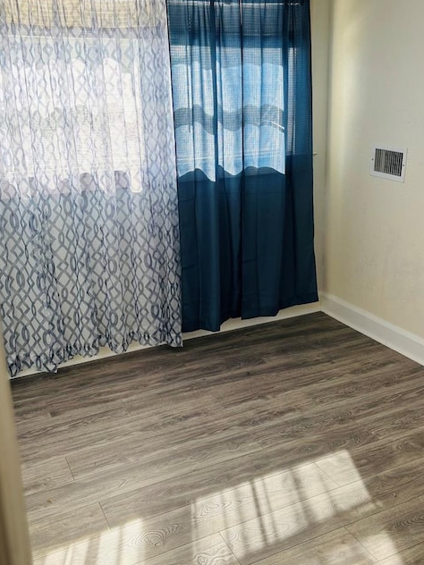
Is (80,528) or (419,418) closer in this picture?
(80,528)

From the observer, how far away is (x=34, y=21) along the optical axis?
2839mm

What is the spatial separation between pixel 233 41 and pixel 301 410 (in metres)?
2.15

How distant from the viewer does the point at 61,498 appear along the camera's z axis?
2383mm

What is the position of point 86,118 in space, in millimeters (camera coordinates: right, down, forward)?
(-696, -909, 3080)

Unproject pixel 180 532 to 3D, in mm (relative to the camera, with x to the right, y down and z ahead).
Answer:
(-120, 945, 2187)

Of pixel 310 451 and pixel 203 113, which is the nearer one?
pixel 310 451

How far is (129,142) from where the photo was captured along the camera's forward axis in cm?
322

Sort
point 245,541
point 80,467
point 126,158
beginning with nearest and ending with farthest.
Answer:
point 245,541 < point 80,467 < point 126,158

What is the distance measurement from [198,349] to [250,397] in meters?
0.66

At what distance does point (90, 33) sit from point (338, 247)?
2.14m

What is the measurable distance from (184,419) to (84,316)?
3.04ft

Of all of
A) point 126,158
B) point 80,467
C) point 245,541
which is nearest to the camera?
point 245,541

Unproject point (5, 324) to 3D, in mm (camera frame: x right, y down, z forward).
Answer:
(-1159, 237, 3184)

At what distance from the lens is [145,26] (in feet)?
10.1

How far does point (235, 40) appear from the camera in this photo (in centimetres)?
330

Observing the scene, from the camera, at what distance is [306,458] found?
258cm

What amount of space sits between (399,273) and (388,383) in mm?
698

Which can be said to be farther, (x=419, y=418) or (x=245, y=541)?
(x=419, y=418)

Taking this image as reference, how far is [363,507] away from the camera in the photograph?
2275mm

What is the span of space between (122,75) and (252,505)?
2.30 metres

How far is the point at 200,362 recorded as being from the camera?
11.4ft

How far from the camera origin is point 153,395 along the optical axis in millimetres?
3134
